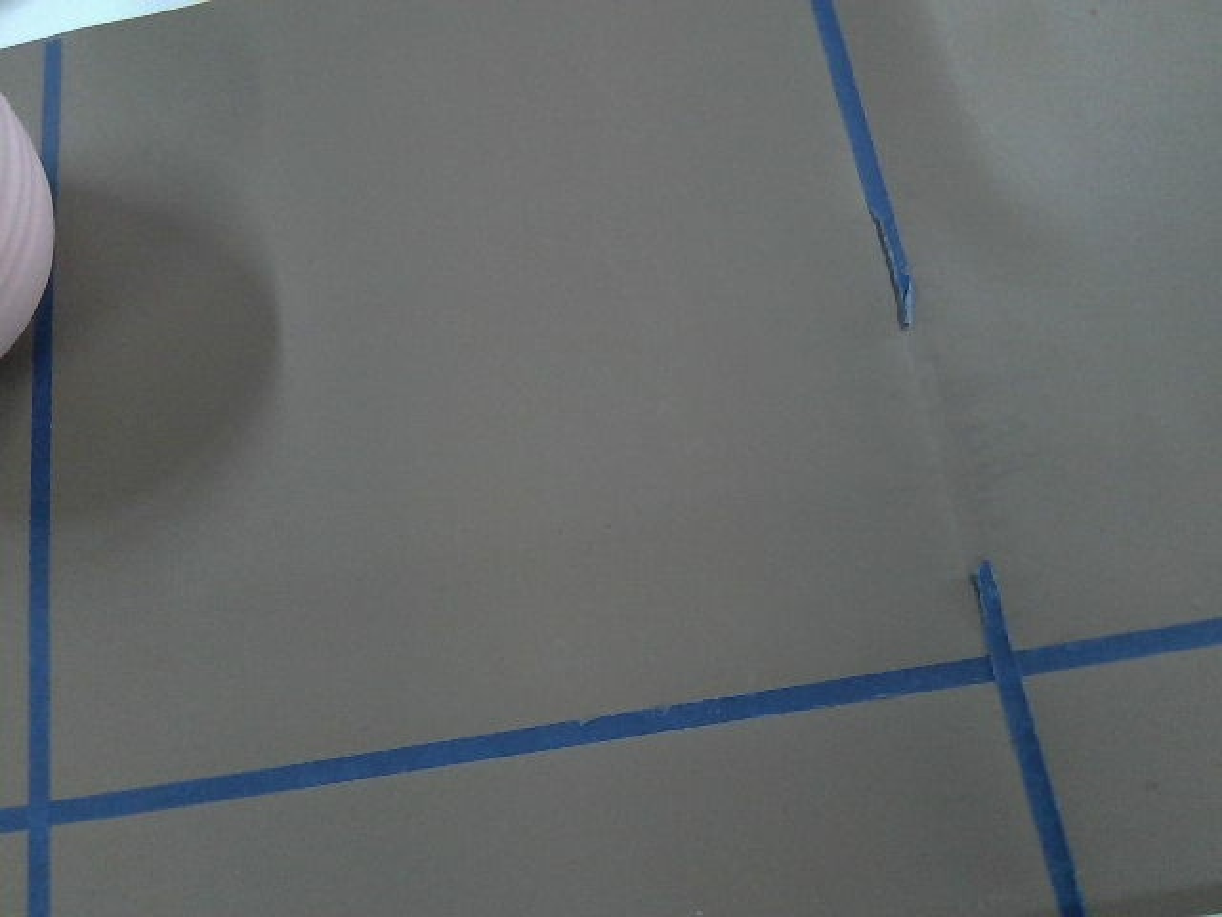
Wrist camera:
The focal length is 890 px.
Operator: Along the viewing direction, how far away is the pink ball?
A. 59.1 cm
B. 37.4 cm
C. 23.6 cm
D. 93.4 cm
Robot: B
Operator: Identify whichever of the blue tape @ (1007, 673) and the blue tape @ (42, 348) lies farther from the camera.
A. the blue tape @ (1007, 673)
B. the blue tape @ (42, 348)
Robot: B
